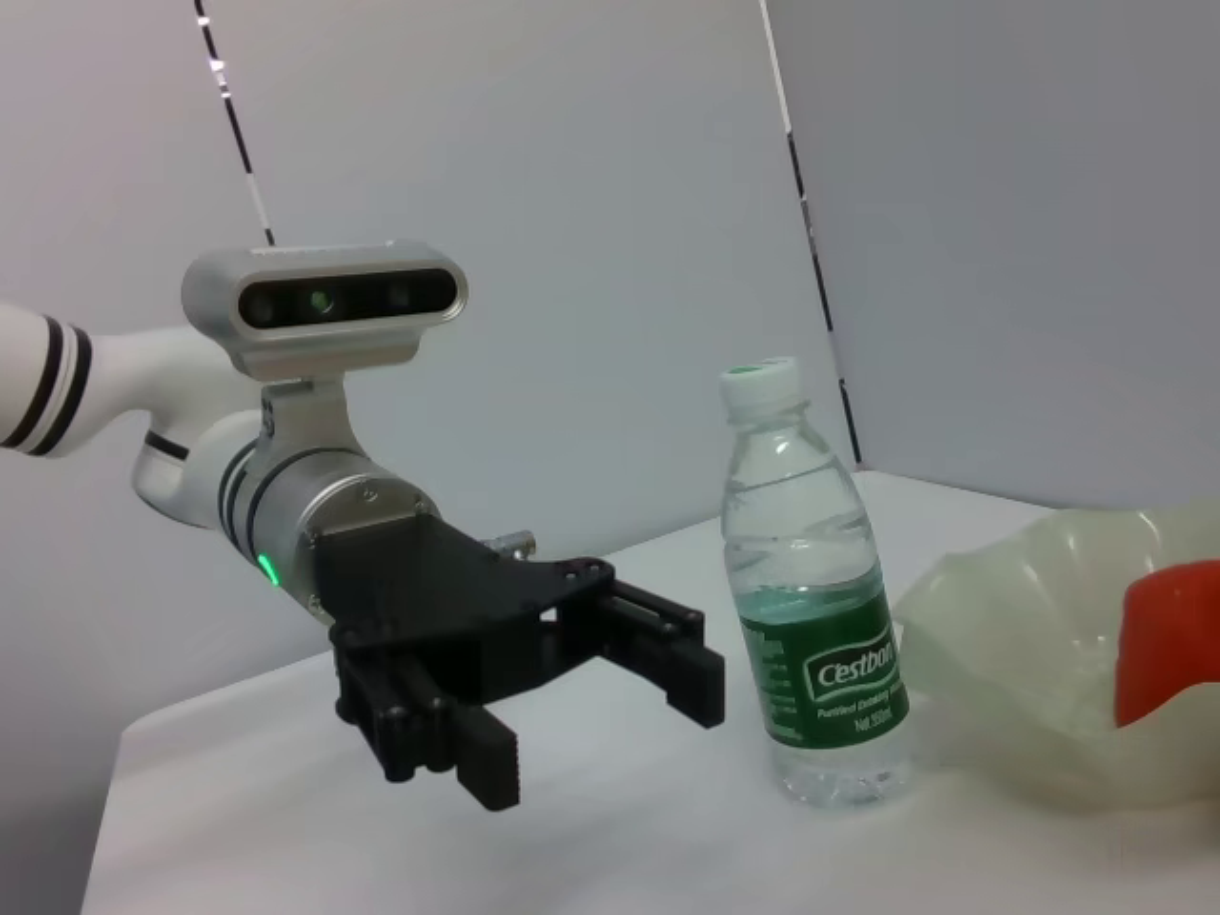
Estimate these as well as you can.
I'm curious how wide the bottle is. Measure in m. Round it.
about 0.06 meters
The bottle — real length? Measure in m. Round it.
about 0.18 meters
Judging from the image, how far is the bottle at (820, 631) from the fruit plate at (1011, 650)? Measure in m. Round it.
about 0.12 meters
